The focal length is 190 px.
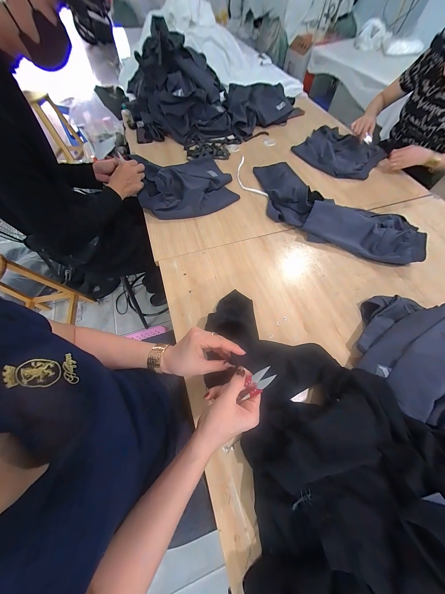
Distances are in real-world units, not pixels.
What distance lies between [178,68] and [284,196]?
0.73 m

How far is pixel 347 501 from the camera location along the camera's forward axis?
0.29 metres

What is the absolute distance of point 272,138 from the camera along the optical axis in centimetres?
100.4

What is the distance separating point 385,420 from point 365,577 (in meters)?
0.21

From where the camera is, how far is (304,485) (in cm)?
31.6

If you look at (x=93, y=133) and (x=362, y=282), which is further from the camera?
(x=93, y=133)

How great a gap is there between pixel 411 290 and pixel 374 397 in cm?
41.1

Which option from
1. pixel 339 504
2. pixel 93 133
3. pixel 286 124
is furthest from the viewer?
pixel 93 133

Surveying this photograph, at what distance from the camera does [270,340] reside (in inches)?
20.05

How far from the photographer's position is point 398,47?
1507 mm

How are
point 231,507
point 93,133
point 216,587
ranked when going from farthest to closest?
point 93,133
point 216,587
point 231,507

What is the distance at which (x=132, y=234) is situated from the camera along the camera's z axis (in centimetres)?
72.8

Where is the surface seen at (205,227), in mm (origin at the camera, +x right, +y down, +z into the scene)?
(-61, -257, 707)

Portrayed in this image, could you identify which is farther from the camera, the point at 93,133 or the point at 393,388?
the point at 93,133

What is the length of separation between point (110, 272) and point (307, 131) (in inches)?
47.07

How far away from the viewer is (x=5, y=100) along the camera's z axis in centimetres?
40.7

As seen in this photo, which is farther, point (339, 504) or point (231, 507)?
point (231, 507)

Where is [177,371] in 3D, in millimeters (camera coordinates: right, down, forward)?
(-74, 121, 314)

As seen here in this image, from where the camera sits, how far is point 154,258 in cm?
62.4

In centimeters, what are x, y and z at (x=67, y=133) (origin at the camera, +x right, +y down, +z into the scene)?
(-148.3, -156.1, 182.8)

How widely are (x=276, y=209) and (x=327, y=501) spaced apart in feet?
2.57

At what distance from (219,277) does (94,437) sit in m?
0.47

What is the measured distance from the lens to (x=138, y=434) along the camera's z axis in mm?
294
